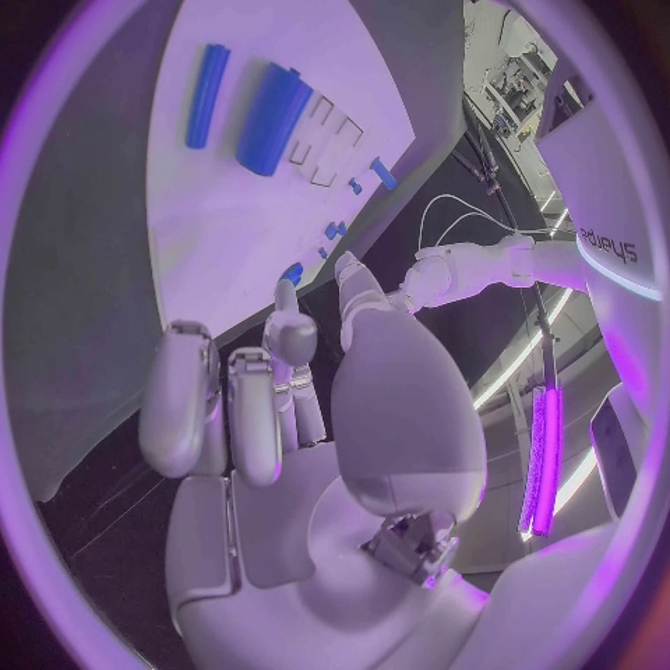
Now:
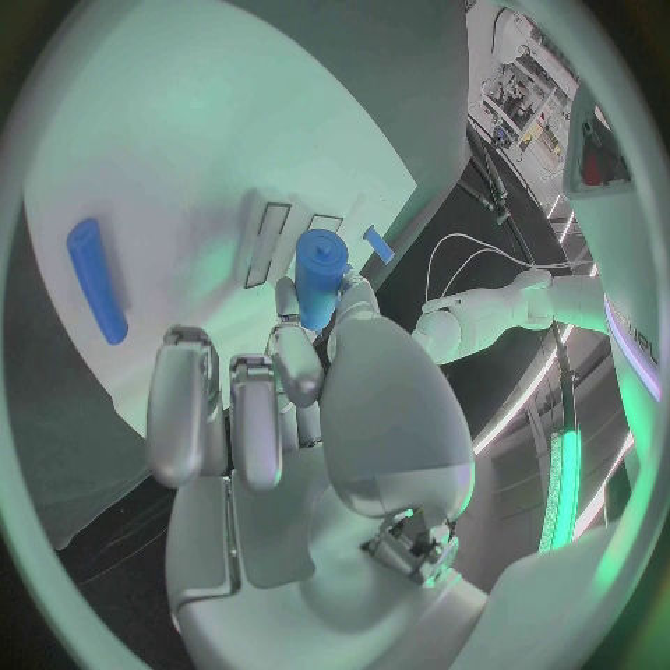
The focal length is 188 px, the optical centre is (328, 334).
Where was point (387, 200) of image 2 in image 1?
[391, 138]
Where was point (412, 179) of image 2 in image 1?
[412, 129]
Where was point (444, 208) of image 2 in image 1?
[438, 172]
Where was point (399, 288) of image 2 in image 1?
[393, 244]
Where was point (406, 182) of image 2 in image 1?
[407, 129]
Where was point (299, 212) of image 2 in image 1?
[336, 112]
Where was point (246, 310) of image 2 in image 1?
[277, 195]
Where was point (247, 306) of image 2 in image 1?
[279, 190]
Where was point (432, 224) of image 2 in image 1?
[426, 185]
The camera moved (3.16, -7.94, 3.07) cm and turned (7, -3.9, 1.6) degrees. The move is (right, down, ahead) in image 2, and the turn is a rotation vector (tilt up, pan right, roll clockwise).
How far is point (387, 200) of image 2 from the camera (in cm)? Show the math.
Same point in image 1: (391, 138)
Lens distortion: too large to triangulate
Depth by eye ~ 21.7 cm
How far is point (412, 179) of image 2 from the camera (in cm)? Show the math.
Same point in image 1: (412, 129)
Lens distortion: too large to triangulate
Depth by eye ~ 22.4 cm
